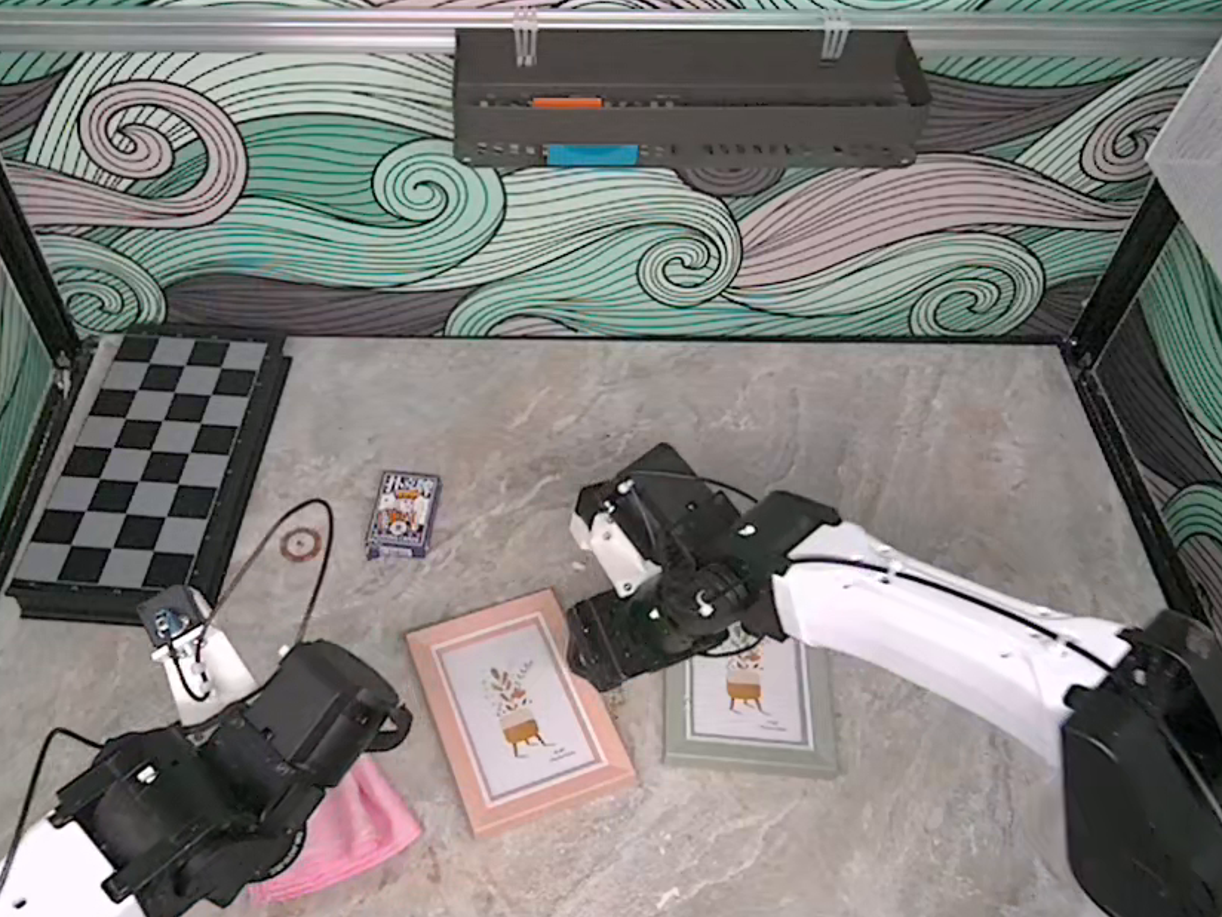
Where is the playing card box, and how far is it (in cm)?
(401, 527), 105.1 cm
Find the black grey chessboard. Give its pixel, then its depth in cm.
(163, 428), 111.0 cm
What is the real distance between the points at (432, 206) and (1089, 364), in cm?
78.9
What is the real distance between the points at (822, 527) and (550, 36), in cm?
53.8
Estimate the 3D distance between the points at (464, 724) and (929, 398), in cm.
63.2
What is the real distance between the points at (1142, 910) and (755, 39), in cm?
73.8
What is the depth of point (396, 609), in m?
1.016
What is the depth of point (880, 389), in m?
1.204
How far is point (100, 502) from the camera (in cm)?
104.9
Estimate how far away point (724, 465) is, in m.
1.146
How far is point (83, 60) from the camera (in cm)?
101.3
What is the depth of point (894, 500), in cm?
109.2
